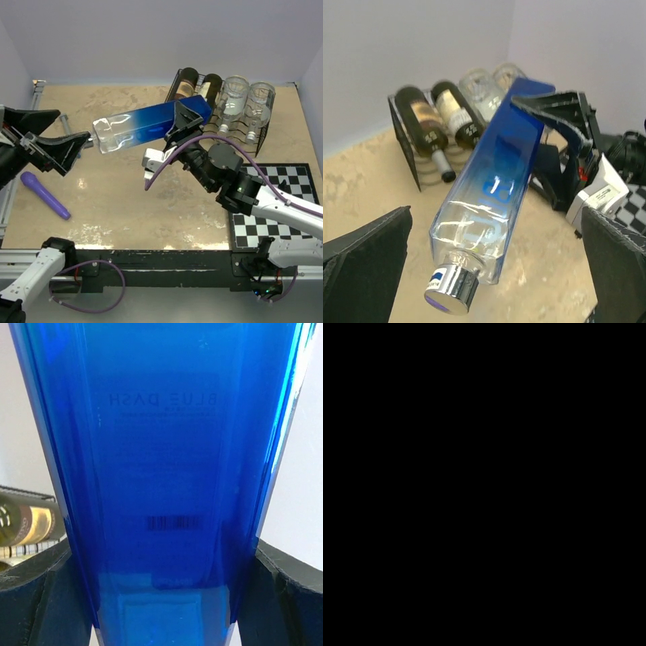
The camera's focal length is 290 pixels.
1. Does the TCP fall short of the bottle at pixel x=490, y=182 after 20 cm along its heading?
no
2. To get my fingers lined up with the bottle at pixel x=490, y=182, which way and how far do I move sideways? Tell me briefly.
1.0 cm to the left or so.
